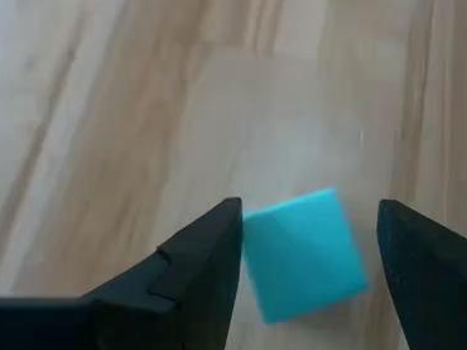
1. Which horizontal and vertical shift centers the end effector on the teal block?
0.3 centimeters to the left; 1.0 centimeters down
